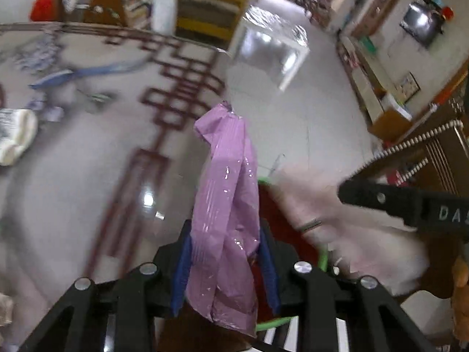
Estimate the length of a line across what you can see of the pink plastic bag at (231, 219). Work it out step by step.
Physical size ≈ 3.5 cm
Edge pixels: (192, 218), (259, 220)
Size in pixels = √((259 − 192)² + (220 − 218)²) = 67 px
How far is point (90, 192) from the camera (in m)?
0.202
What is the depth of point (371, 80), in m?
1.917
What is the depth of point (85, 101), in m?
0.257
